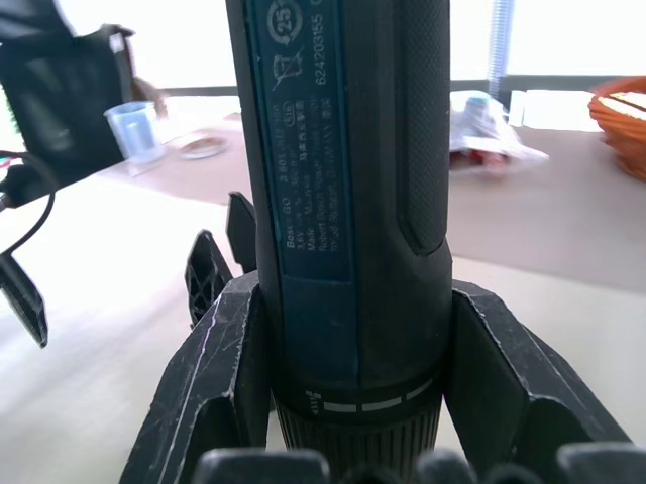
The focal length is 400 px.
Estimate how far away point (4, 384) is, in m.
0.294
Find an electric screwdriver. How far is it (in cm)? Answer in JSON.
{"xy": [344, 80], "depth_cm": 5.7}
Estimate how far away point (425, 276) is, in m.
0.067
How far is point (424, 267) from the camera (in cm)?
6.6
